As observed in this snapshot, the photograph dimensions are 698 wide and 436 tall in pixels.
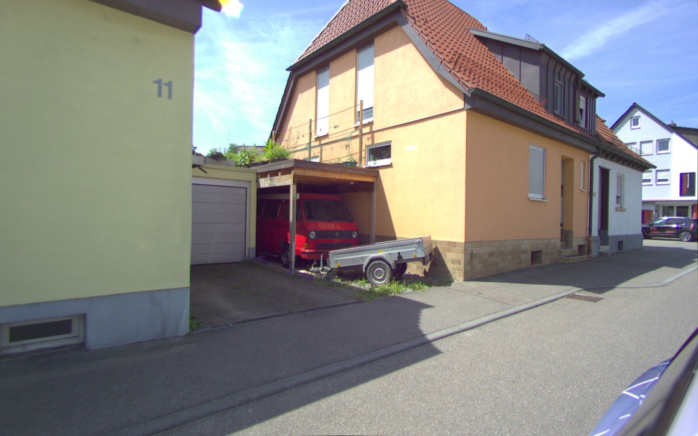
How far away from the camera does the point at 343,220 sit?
31.4 ft

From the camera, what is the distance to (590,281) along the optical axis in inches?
314

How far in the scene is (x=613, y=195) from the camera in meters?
13.9

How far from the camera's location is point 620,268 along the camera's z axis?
31.8 ft

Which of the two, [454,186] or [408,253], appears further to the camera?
[454,186]

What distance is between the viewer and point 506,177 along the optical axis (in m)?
8.76

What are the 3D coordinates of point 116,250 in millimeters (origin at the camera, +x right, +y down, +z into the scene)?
(-2412, 373, 3822)

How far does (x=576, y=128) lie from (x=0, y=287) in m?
12.8

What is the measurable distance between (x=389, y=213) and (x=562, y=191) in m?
5.49

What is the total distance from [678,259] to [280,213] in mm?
13206

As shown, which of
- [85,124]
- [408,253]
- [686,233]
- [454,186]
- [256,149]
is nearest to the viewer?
[85,124]

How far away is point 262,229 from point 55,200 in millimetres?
7357

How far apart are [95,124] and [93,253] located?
127 centimetres

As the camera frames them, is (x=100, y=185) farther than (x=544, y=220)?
No

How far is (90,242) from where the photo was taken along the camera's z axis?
3684 millimetres

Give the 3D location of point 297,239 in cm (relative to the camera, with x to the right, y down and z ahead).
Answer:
(-120, 63, 919)

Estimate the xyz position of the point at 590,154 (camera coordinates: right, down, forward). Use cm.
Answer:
(836, -194, 1224)

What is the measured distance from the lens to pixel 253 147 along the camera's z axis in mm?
10786

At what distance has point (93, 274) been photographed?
12.1 ft

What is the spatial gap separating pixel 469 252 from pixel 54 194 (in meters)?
7.05

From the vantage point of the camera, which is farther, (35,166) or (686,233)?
(686,233)

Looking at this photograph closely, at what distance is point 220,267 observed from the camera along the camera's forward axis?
8.70 metres

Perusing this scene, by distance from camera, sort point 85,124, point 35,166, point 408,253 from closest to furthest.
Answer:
point 35,166 < point 85,124 < point 408,253
